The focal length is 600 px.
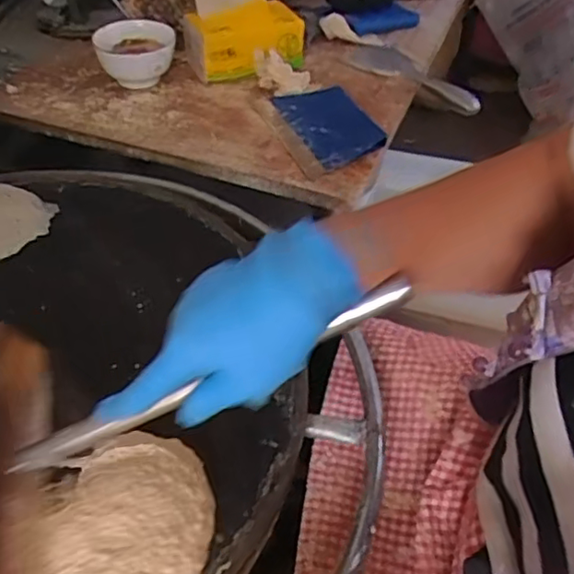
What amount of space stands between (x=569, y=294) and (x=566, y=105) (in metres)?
1.631

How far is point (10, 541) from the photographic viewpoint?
1.221 feet

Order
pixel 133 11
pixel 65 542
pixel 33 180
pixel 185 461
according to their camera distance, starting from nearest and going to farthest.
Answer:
pixel 65 542 → pixel 185 461 → pixel 33 180 → pixel 133 11

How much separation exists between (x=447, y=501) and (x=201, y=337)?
0.294 m

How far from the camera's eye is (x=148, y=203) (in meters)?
0.688

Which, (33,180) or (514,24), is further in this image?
(514,24)

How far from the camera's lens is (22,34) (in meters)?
1.088

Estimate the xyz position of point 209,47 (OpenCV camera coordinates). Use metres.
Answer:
(-0.112, -0.334, 0.881)

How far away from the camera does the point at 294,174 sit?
75.9cm

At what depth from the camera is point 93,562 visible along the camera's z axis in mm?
374

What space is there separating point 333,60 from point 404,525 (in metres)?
0.699

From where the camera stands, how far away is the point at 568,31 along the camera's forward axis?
1.627 meters

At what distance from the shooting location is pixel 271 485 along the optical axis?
1.467 feet

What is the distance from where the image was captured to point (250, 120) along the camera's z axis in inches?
33.78

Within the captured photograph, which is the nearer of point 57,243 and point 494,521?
point 494,521

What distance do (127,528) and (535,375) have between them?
0.888 feet

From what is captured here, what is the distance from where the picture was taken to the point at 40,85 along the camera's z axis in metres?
0.931

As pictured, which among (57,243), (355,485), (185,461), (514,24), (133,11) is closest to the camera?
(185,461)

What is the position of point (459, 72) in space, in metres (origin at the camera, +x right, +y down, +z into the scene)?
(0.490, -0.613, 1.887)

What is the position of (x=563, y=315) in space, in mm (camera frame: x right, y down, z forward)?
(120, 14, 278)

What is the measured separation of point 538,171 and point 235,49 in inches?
24.46

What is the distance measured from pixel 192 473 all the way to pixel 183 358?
0.130 metres
